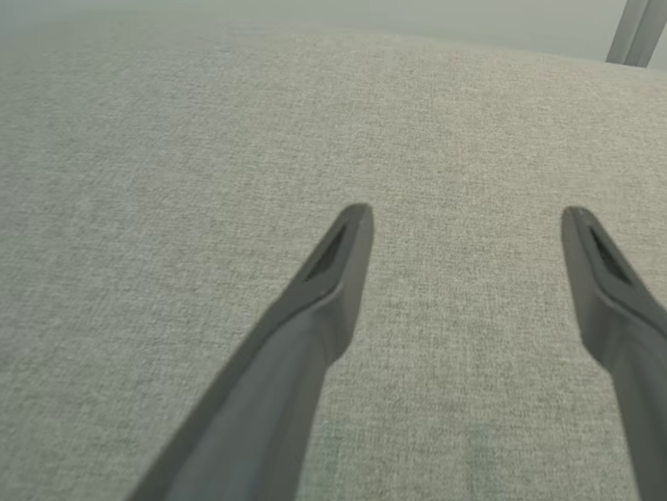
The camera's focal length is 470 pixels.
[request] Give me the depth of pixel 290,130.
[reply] 10.5 in
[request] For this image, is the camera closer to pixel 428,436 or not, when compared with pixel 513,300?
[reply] Yes
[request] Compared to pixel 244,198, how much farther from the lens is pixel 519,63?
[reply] 4.5 in
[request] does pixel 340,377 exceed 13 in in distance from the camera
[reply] No
